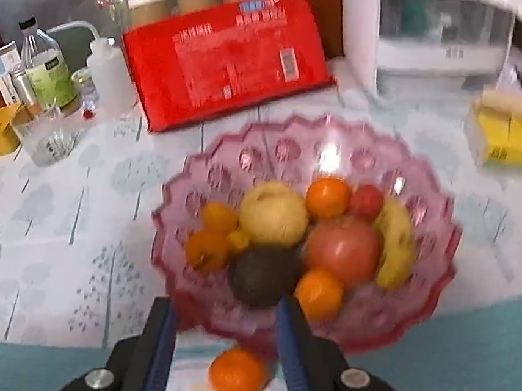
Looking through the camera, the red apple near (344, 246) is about 302 mm away.
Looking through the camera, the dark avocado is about 284 mm away.
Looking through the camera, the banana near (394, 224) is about 306 mm away.
